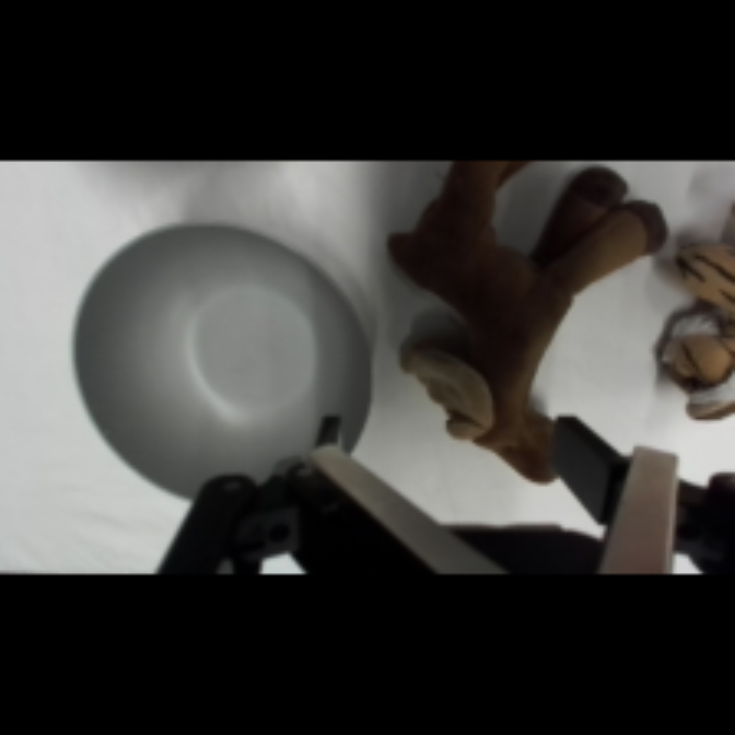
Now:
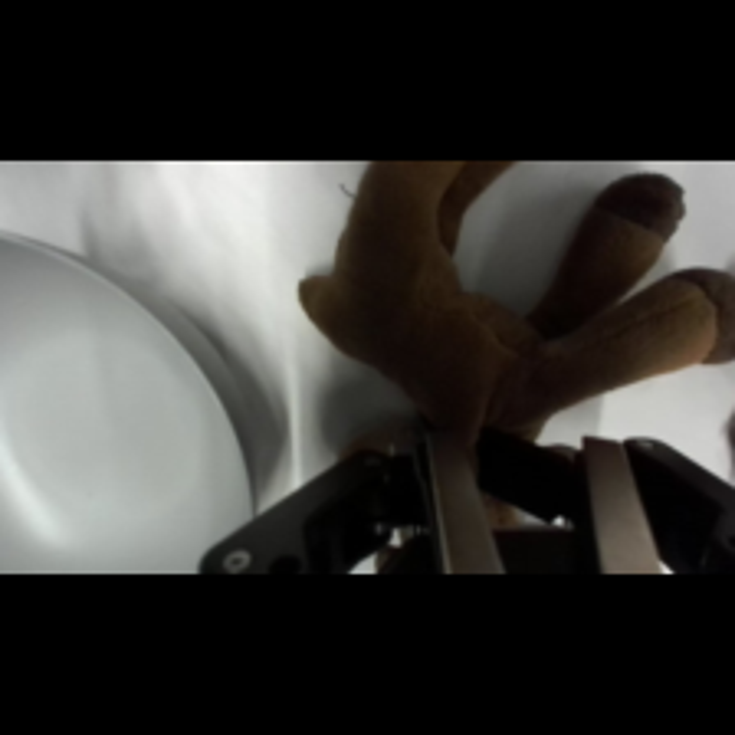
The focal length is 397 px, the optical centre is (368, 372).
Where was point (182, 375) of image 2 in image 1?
[307, 303]
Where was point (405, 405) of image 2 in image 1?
[447, 321]
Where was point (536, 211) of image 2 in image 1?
[535, 193]
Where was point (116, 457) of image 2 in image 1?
[263, 356]
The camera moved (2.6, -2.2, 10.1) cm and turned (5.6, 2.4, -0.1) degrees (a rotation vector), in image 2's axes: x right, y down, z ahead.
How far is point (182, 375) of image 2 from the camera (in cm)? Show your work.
In image 1: (307, 303)
Lens distortion: small
With the camera's turn undone = (307, 303) rotated by (-5.6, -2.4, 0.1) degrees = (291, 342)
Disparity in x = 291 − 182 = 109 px
Pixels from centre = 291 − 368 = -77 px
Depth = (focal length × move right − pixels from centre × move ahead) / disparity = (397 × 2.6 − (-77) × 10.1) / 109 = (1032.2 − (-777.7)) / 109 = 1809.9 / 109 = 16.6 cm
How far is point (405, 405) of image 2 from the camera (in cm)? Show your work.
In image 1: (447, 321)
Lens distortion: small
With the camera's turn undone = (447, 321) rotated by (-5.6, -2.4, 0.1) degrees = (429, 360)
Disparity in y = 360 − 405 = -45 px
Pixels from centre = 360 − 372 = -12 px
Depth = (focal length × move down − pixels from centre × move ahead) / disparity = (397 × (-2.2) − (-12) × 10.1) / (-45) = (-873.4 − (-121.2)) / (-45) = -752.2 / (-45) = 16.7 cm
